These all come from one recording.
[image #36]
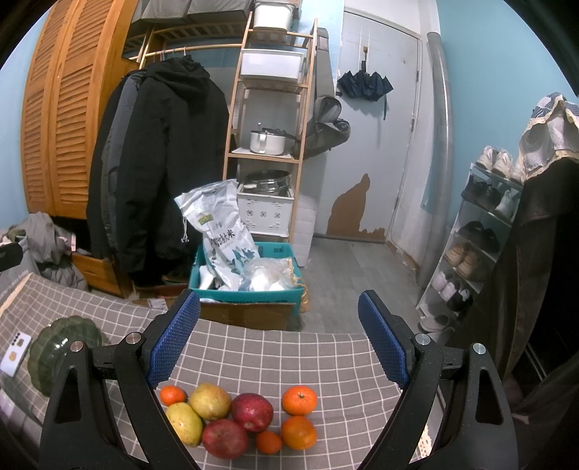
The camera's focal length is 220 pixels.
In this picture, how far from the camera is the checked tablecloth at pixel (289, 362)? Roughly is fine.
42 cm

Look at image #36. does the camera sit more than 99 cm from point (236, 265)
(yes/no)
no

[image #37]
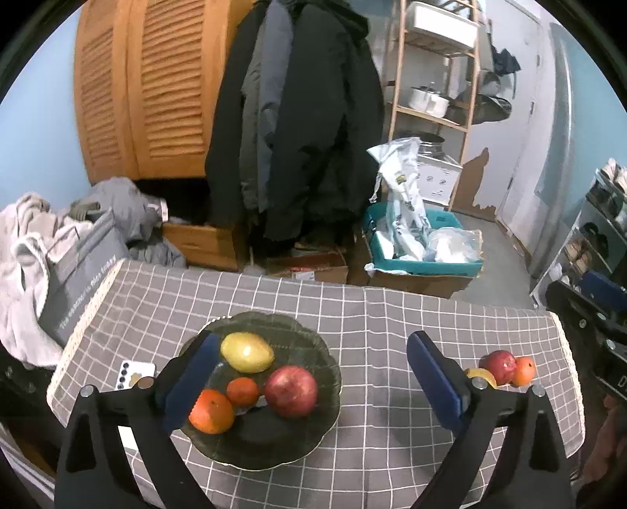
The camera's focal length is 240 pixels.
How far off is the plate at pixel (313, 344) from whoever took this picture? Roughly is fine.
35 cm

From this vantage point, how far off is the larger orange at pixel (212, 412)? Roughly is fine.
24 cm

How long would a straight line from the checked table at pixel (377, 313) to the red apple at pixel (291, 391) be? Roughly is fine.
22 cm

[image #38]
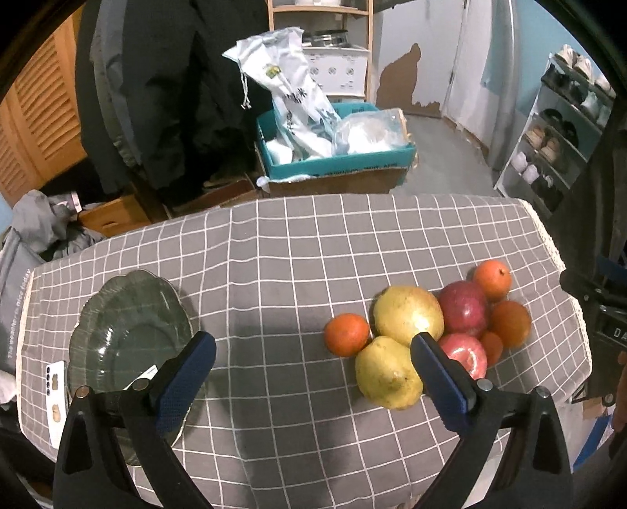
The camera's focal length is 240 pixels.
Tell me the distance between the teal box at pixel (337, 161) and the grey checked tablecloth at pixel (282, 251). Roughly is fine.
27 cm

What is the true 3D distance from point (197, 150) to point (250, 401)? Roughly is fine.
62 cm

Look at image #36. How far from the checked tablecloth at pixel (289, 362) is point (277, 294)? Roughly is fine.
25 cm

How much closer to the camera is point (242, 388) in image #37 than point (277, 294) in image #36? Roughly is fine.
37 cm

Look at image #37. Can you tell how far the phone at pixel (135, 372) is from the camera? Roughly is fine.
30 cm

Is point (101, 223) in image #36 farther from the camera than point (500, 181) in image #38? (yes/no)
no

